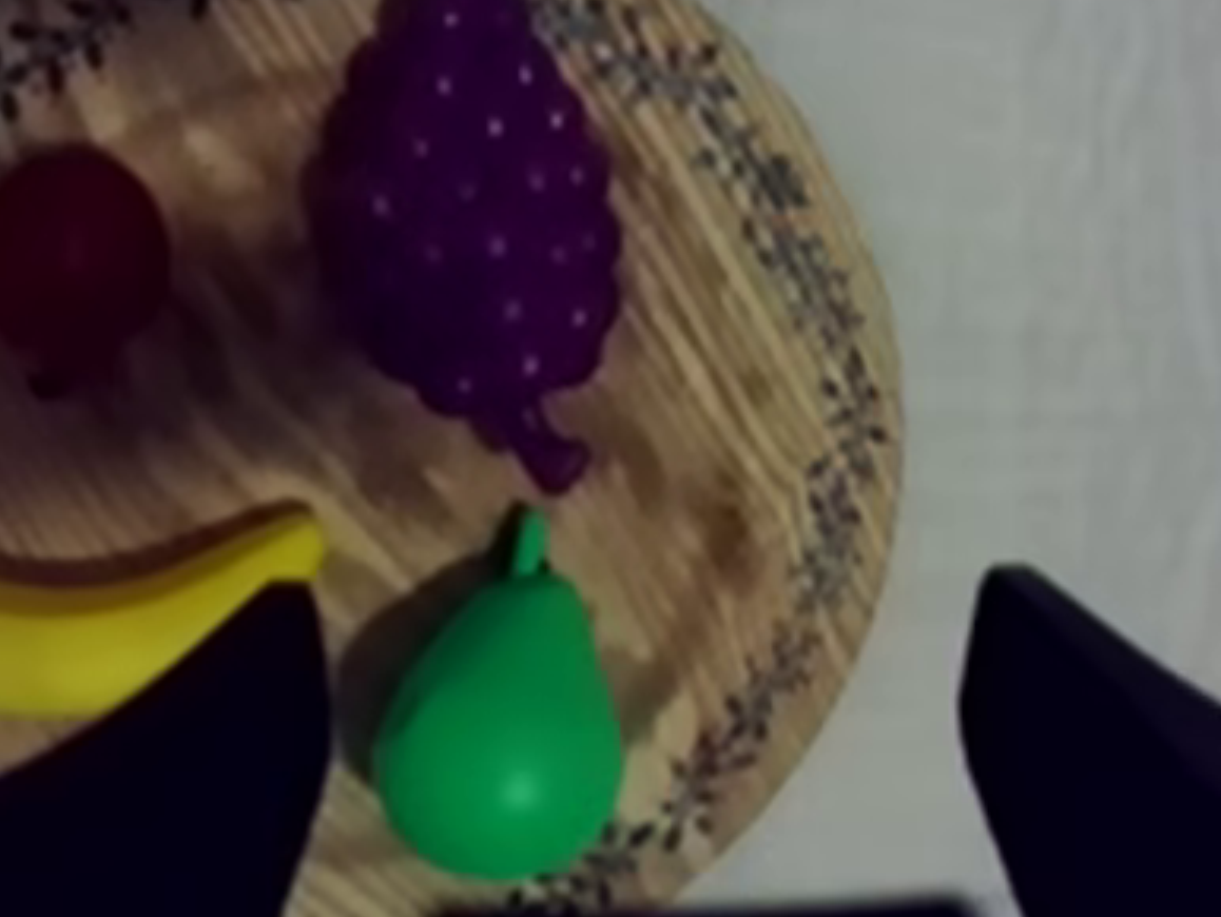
The estimated width of the pear is 6.1 cm.
The pear appears at a camera distance of 29.2 cm.
